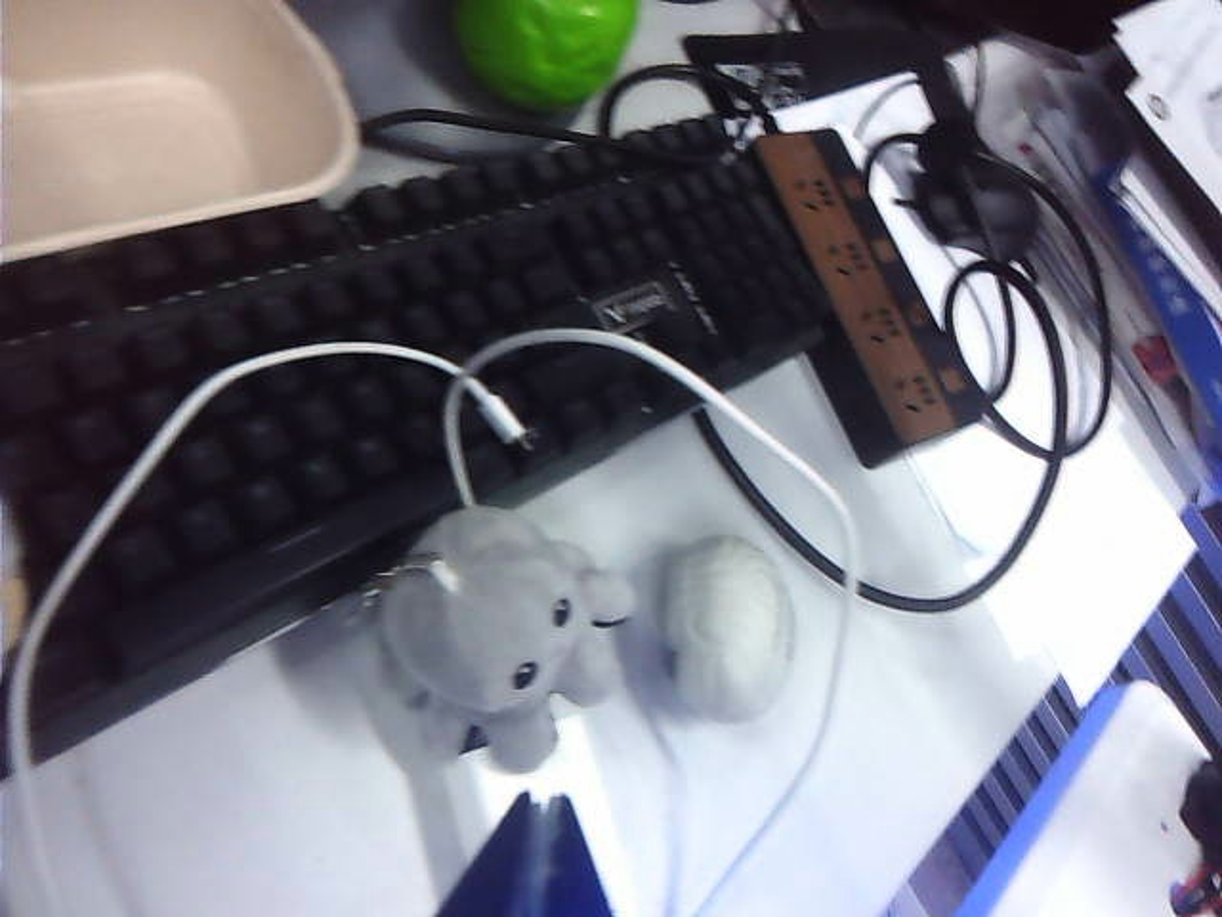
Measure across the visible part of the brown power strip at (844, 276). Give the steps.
Actual span ≈ 18.9 cm
Endpoints: (775, 137), (926, 439)
Apparent span = √((926 - 775)² + (439 - 137)²) = 338 px
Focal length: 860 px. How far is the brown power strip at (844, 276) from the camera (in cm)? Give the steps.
Depth = focal length × actual span / apparent span = 860 × 18.9 / 338 = 48.1 cm
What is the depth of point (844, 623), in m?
0.412
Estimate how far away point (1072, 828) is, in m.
0.446
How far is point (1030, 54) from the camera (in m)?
0.722
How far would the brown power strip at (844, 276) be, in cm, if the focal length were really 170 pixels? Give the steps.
Depth = focal length × actual span / apparent span = 170 × 18.9 / 338 = 9.5 cm
